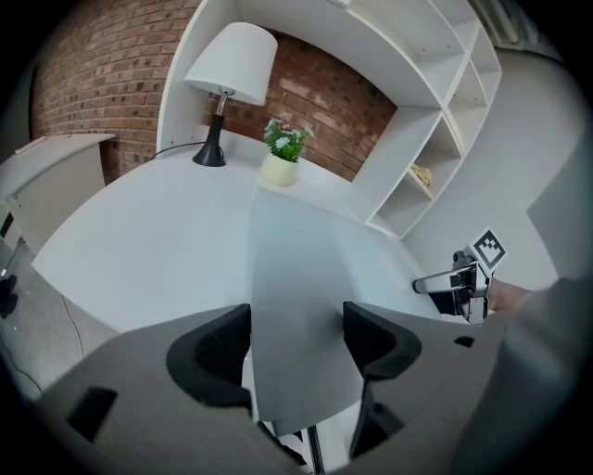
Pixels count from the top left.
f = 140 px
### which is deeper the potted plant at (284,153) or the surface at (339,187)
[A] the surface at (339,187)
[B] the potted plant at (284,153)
A

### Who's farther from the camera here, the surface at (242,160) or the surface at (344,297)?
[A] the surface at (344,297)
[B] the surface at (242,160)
B

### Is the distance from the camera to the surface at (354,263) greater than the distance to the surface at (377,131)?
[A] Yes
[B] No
B

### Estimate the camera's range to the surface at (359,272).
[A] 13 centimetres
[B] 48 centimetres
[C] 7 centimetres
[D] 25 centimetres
A

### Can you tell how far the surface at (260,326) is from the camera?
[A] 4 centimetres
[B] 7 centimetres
B

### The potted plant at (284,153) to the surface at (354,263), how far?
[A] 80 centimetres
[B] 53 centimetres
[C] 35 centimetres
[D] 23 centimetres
C

